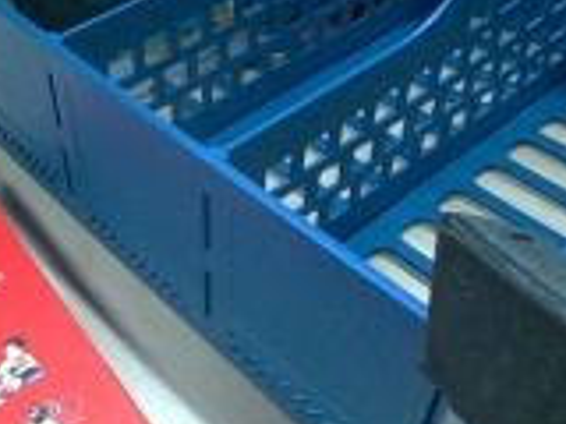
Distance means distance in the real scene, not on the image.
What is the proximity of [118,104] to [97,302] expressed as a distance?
8.8cm

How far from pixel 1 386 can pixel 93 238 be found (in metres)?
0.09

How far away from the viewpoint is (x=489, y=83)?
0.34 meters

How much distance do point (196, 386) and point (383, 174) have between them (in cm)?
11.4

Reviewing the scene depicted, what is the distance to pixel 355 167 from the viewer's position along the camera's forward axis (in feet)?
1.02

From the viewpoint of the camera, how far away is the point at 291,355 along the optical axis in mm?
239

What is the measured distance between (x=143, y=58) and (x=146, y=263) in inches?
3.38

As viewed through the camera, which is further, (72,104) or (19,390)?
(72,104)

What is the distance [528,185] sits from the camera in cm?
34.9

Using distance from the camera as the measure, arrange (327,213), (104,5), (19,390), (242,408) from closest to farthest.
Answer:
(19,390) < (242,408) < (327,213) < (104,5)

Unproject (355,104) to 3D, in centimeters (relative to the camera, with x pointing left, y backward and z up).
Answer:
(-2.4, -27.4, 3.7)

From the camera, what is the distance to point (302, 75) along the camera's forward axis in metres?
0.38

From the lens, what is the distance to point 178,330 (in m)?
0.28

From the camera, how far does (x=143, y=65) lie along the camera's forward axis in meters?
0.31

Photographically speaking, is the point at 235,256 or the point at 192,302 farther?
the point at 192,302

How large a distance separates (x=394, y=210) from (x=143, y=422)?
5.91 inches

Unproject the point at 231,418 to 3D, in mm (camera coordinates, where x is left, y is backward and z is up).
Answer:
(18, -259, -69)

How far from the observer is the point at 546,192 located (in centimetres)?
34.6

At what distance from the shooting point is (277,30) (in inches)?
13.96

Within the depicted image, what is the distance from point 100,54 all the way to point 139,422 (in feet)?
0.47

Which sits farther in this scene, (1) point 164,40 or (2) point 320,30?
(2) point 320,30

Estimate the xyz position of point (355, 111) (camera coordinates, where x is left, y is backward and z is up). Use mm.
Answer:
(-24, -276, 35)

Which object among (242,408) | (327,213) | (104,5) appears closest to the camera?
(242,408)
